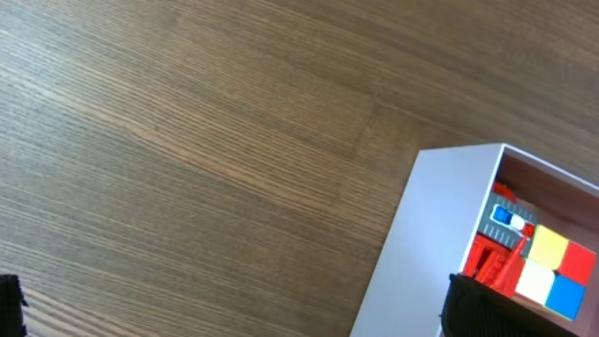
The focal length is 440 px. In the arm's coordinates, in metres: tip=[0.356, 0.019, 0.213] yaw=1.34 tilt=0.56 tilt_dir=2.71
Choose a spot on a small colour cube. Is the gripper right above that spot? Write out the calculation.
Small colour cube: at (568, 291)
Where the gripper would land: (194, 217)
Gap right in the image ≈ 0.259 m
Gap up in the image ≈ -0.048 m
Image right, in the arm's axes = (cos(yaw), sin(yaw)) = (cos(1.34), sin(1.34)) = (0.229, 0.973)
Image up, in the arm's axes = (-sin(yaw), cos(yaw)) = (-0.973, 0.229)
Move = gap right * image right + gap up * image up = 0.259 * (0.229, 0.973) + (-0.048) * (-0.973, 0.229) = (0.106, 0.241) m
Target = tip + move = (0.356, 0.019) + (0.106, 0.241) = (0.462, 0.260) m
Length of the move = sqrt(0.106^2 + 0.241^2) = 0.263 m
Lined up (within 0.02 m)? 0.263 >= 0.02, so no
